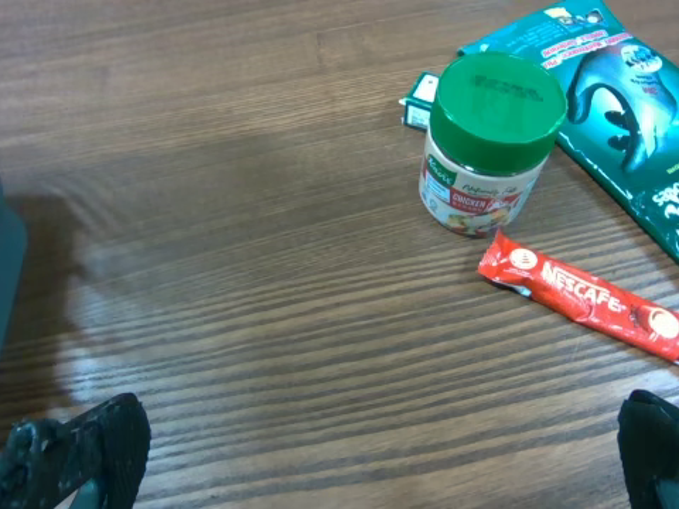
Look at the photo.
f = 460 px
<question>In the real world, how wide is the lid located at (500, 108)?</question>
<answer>6.1 centimeters</answer>
